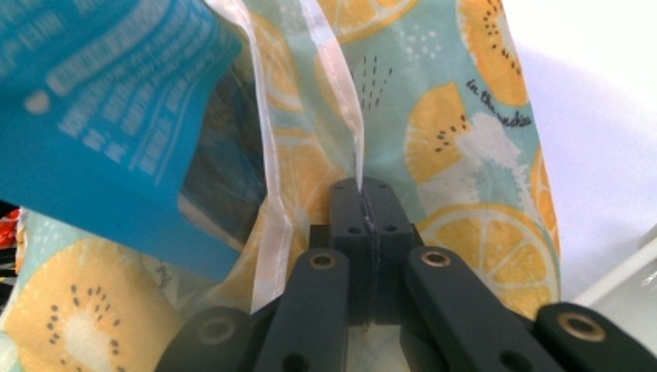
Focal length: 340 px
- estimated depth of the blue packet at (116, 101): 64 millimetres
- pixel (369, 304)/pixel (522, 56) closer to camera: Pixel (369, 304)
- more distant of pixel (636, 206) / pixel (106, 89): Pixel (636, 206)
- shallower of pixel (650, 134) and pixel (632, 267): Pixel (632, 267)
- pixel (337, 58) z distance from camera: 106 millimetres
